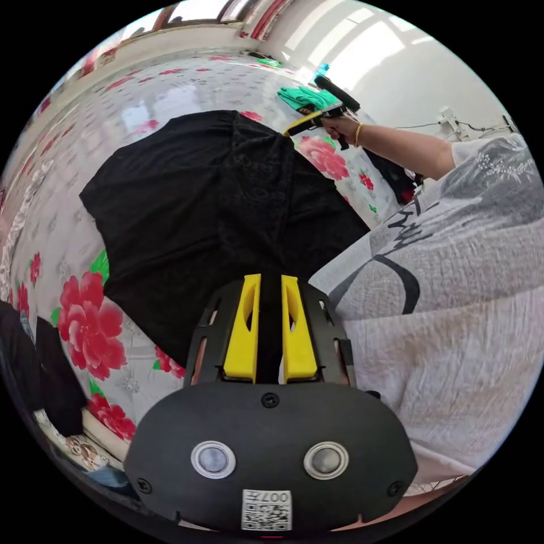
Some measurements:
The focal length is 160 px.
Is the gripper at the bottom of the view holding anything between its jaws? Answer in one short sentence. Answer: It doesn't appear to be gripping anything, as its jaws are open over the cloth.
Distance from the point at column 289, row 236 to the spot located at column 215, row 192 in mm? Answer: 158
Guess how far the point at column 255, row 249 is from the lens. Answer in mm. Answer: 265
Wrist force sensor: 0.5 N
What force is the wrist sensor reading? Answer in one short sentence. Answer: The wrist sensor reads 0.5 N.
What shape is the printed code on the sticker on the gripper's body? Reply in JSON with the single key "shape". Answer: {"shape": "square"}
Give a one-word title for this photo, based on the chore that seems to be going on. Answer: Laundry
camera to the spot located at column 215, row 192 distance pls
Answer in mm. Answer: 252
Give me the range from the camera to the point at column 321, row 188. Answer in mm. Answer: 344
